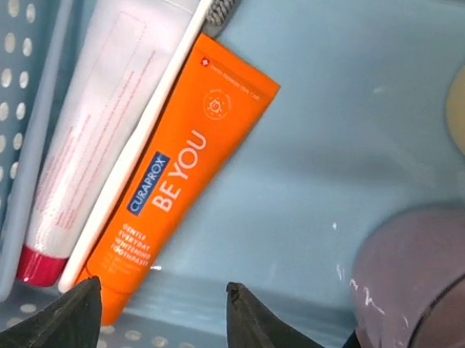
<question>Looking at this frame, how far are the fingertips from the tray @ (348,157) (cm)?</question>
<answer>Looks like 13.4 cm.</answer>
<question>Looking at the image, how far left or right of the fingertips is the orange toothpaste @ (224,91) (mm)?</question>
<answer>It's 27 mm to the right.</answer>
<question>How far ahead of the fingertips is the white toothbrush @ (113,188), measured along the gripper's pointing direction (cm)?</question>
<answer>Around 7.9 cm to go.</answer>
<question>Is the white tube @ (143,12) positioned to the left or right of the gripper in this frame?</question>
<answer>Left, no doubt.</answer>
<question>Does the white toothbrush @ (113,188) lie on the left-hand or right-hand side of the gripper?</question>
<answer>The answer is left.</answer>
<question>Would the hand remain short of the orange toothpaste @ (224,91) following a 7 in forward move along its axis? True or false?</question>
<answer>False</answer>
